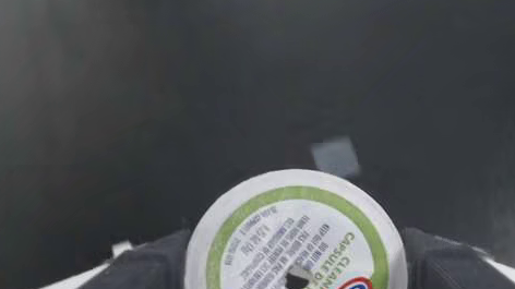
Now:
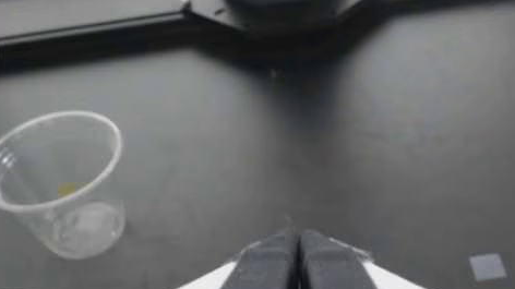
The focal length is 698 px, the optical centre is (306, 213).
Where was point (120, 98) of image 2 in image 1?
out of view
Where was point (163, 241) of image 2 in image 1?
out of view
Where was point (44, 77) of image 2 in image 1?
out of view
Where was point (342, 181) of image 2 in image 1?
[140, 56]
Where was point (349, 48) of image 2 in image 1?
out of view
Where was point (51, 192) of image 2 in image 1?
out of view
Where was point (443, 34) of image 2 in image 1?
out of view
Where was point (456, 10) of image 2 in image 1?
out of view
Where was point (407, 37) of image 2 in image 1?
out of view
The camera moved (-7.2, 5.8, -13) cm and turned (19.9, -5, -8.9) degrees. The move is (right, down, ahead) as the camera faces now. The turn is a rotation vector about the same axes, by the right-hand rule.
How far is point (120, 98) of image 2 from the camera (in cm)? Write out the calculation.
Same point in image 1: out of view, so can't triangulate
Depth by eye ≈ 58.1 cm
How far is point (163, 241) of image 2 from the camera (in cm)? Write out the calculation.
Same point in image 1: out of view, so can't triangulate
Depth by eye ≈ 47.1 cm
